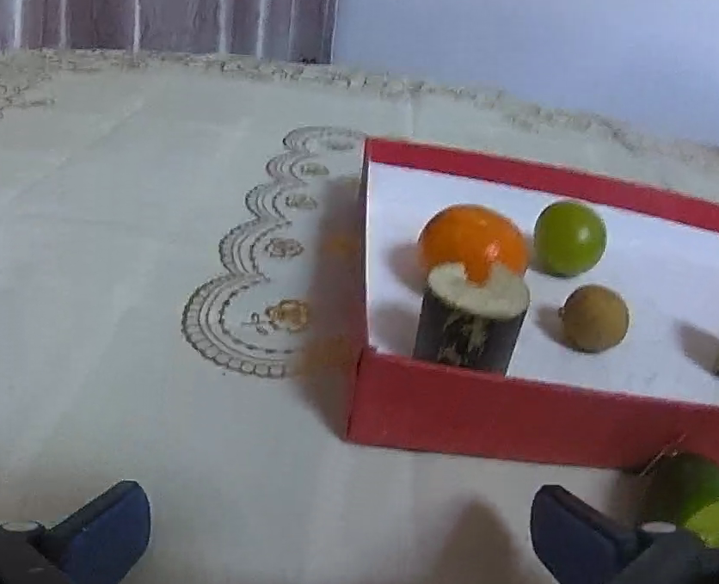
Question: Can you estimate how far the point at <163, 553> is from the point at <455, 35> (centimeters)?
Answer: About 118.0 centimeters, straight-line.

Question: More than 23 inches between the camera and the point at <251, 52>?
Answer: yes

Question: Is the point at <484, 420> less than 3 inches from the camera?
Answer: no

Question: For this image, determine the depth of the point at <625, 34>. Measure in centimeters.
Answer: It's roughly 101.4 centimeters from the lens.

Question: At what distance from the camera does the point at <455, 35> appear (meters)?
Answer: 1.156 meters from the camera.

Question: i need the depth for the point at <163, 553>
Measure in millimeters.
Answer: Estimated at 140 millimeters.

